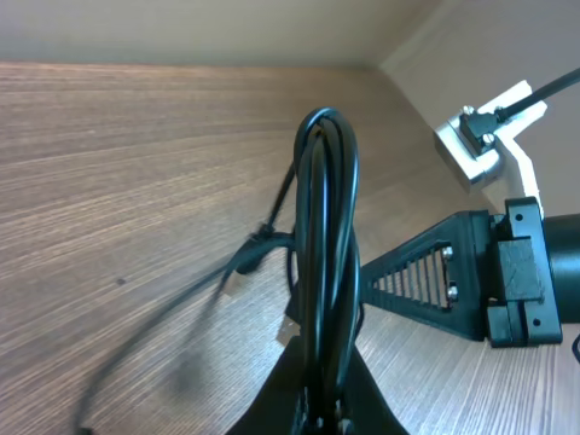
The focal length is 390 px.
Between the spot at (x=23, y=338) and the spot at (x=369, y=250), the greater distance from the camera belongs to the spot at (x=369, y=250).
The z-distance from the camera to the spot at (x=552, y=191) is 764 millimeters.
A straight line from the spot at (x=436, y=62) to the spot at (x=423, y=218) would be 423 millimeters long.
